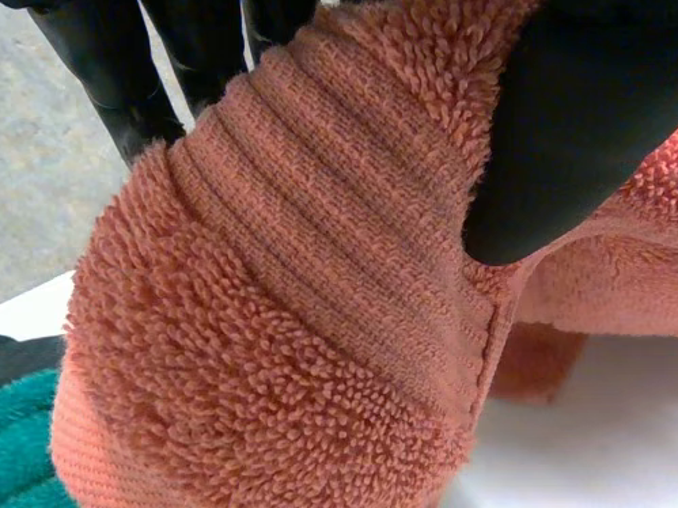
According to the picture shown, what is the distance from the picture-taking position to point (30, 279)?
671 millimetres

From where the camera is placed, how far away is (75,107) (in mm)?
632

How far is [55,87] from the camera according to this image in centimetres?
61.8

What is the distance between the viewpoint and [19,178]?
633mm

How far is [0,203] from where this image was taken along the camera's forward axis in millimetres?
634

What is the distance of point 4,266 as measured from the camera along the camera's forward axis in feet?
2.151
